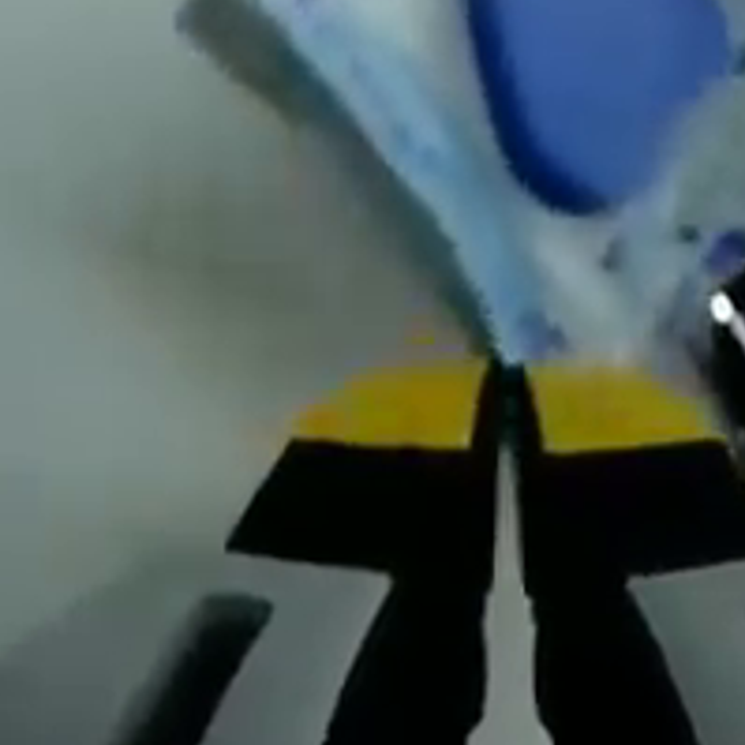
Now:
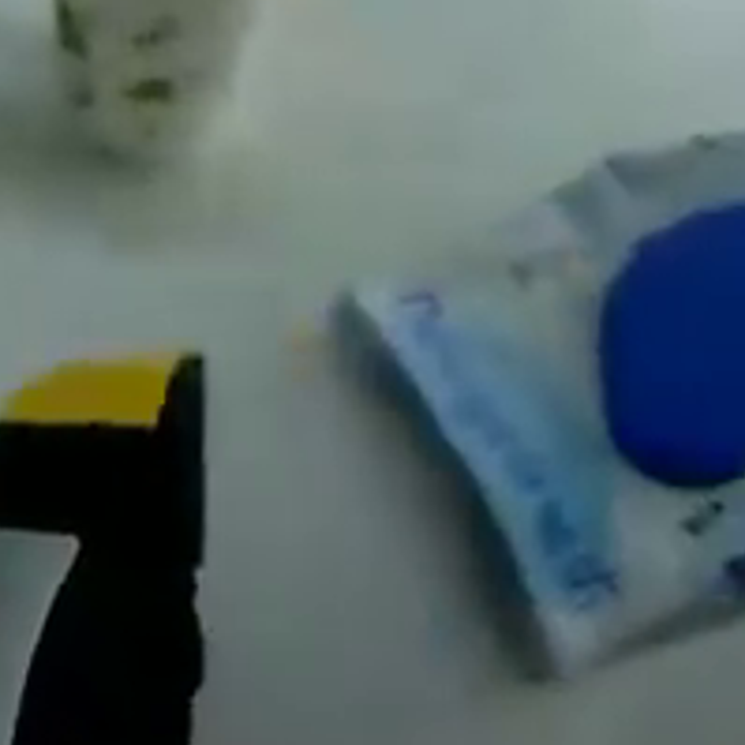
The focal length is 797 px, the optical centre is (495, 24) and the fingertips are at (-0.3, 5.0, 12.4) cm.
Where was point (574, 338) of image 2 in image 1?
[446, 19]
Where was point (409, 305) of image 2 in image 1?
out of view
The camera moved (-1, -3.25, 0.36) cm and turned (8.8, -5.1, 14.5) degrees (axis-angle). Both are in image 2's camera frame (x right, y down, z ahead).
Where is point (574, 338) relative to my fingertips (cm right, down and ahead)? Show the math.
Match in image 1: (446, 19)
Lens distortion: too large to triangulate
Estimated depth ≈ 19.1 cm
Right of the camera ≈ 2.0 cm
Down from the camera ≈ 8.0 cm
Offset = (right, down, depth) - fingertips = (2.0, 8.0, 19.1) - (-0.3, 5.0, 12.4) = (2.3, 3.0, 6.7) cm
If I closed now, would that point be between the fingertips? no
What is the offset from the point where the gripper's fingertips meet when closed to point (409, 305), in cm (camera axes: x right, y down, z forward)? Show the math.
Match in image 1: out of view, so can't triangulate
Estimated depth ≈ 18.6 cm
Right of the camera ≈ -2.1 cm
Down from the camera ≈ 6.9 cm
Offset = (right, down, depth) - fingertips = (-2.1, 6.9, 18.6) - (-0.3, 5.0, 12.4) = (-1.8, 1.9, 6.2) cm
If I closed now, would that point be between the fingertips? no
